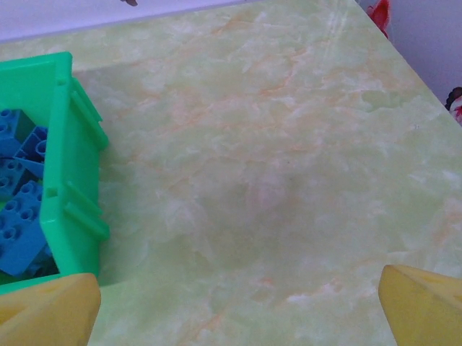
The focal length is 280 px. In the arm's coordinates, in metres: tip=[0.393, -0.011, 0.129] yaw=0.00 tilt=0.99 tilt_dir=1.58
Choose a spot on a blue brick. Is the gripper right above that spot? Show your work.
Blue brick: pixel (16, 125)
Spot straight below the gripper: (241, 316)
Error right in the picture ≈ -0.178 m
Error up in the picture ≈ 0.137 m
Picture right, in the arm's axes = (cos(yaw), sin(yaw)) = (cos(0.00), sin(0.00)) = (1.000, 0.000)
Picture up, in the arm's axes = (-sin(yaw), cos(yaw)) = (0.000, 1.000)
Move = error right × picture right + error up × picture up = -0.178 × (1.000, 0.000) + 0.137 × (0.000, 1.000) = (-0.178, 0.137) m
Target = tip + move = (0.393, -0.011) + (-0.178, 0.137) = (0.215, 0.126) m
Distance to move = √((-0.178)² + 0.137²) = 0.225 m
Lined up (within 0.02 m)? 0.225 ≥ 0.02, so no
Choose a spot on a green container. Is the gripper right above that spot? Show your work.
Green container: pixel (39, 86)
Spot straight below the gripper: (241, 316)
Error right in the picture ≈ -0.155 m
Error up in the picture ≈ 0.160 m
Picture right, in the arm's axes = (cos(yaw), sin(yaw)) = (cos(0.00), sin(0.00)) = (1.000, 0.000)
Picture up, in the arm's axes = (-sin(yaw), cos(yaw)) = (0.000, 1.000)
Move = error right × picture right + error up × picture up = -0.155 × (1.000, 0.000) + 0.160 × (0.000, 1.000) = (-0.155, 0.160) m
Target = tip + move = (0.393, -0.011) + (-0.155, 0.160) = (0.238, 0.149) m
Distance to move = √((-0.155)² + 0.160²) = 0.223 m
Lined up (within 0.02 m)? 0.223 ≥ 0.02, so no
